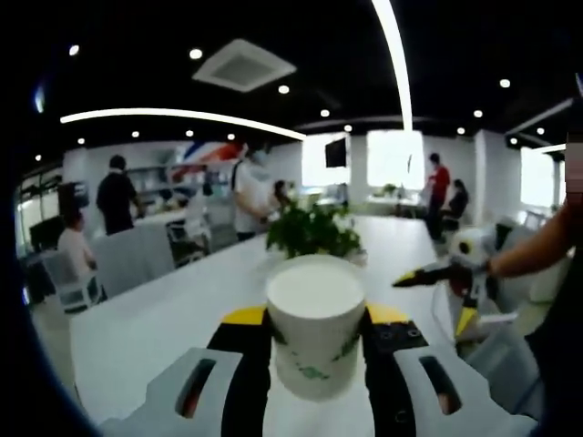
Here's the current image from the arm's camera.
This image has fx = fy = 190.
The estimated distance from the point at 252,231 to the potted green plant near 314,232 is ninety centimetres.
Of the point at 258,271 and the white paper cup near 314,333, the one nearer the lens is the white paper cup near 314,333.
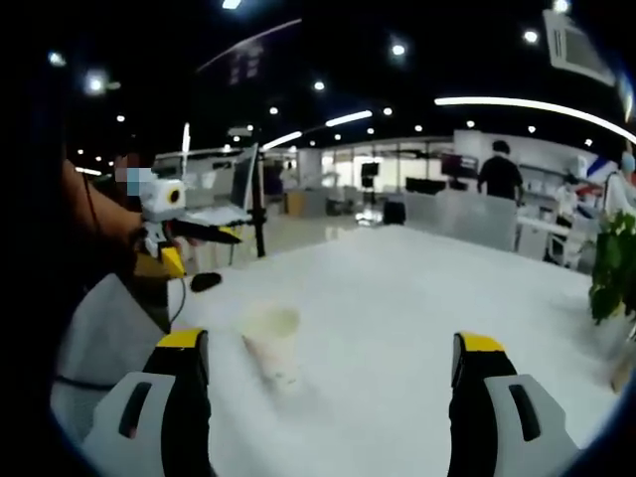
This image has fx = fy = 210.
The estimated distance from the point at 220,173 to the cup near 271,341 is six hundred seventy-six centimetres.
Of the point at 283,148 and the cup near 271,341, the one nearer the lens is the cup near 271,341.
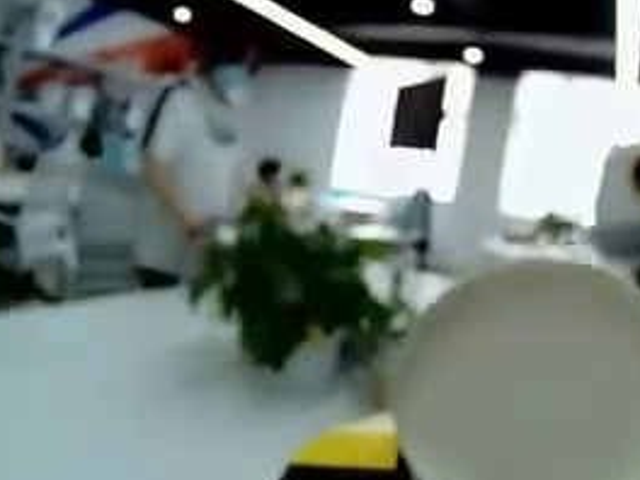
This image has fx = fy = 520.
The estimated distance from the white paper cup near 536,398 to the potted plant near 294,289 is sixty-nine centimetres.
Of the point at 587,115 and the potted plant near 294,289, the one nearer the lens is the potted plant near 294,289.
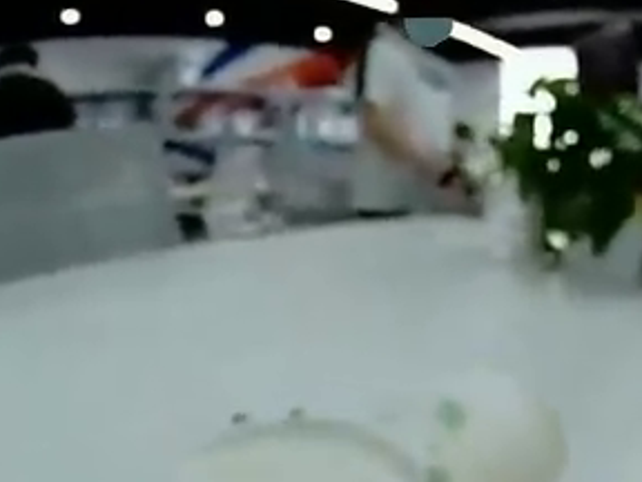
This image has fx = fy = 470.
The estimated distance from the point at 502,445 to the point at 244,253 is sixty-eight centimetres.
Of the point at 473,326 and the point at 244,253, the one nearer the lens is the point at 473,326.
